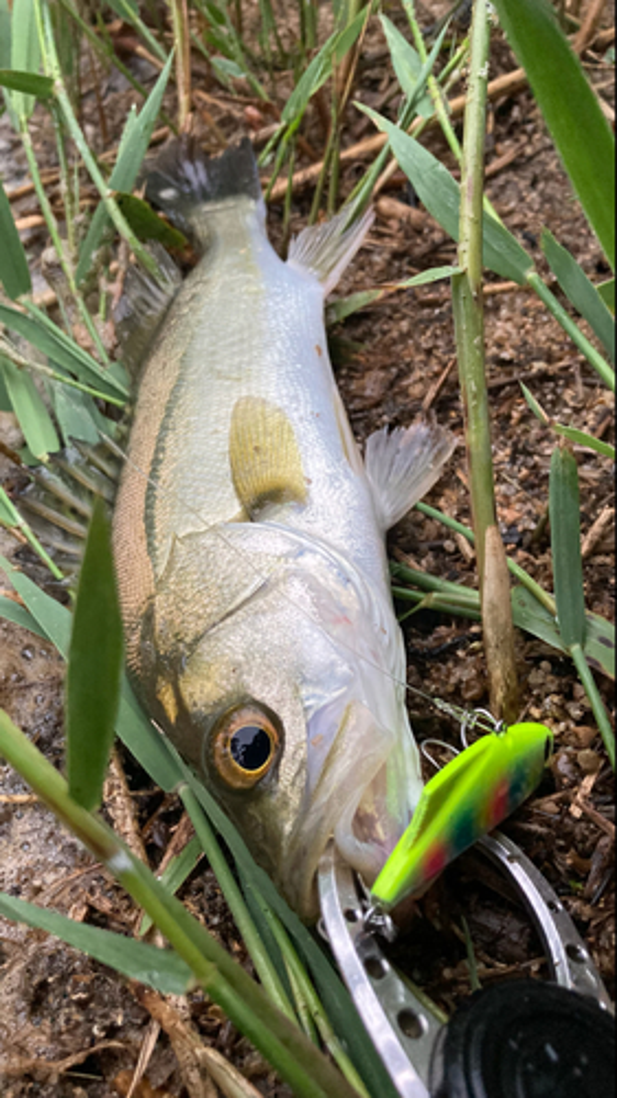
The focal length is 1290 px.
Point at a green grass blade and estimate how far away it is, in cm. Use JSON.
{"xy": [93, 666], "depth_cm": 28.9}
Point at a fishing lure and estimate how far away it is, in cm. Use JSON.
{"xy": [464, 807], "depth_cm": 35.7}
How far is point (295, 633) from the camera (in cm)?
41.5
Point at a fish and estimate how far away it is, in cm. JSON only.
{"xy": [266, 534], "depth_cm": 44.8}
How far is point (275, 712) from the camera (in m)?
0.40
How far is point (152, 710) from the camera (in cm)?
43.4
